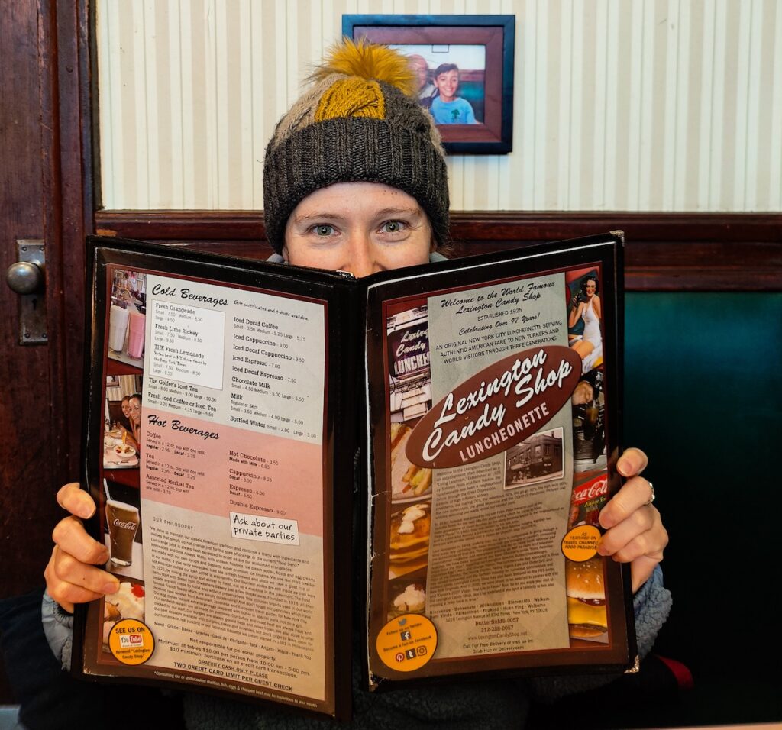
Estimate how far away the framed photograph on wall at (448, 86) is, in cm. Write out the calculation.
Endpoints: (341, 33), (515, 33)
Real size ≈ 31.5 cm
Size in the image = 515 - 341 = 174 px
Focal length ≈ 730 px
Distance = focal length * real size / size in the image = 730 * 31.5 / 174 = 132.2 cm
